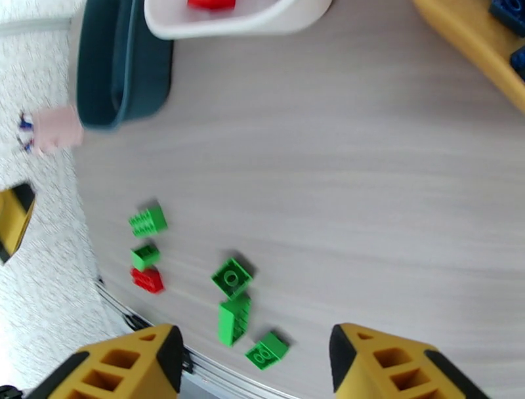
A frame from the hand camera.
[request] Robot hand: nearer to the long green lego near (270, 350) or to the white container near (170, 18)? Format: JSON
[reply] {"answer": "long green lego"}
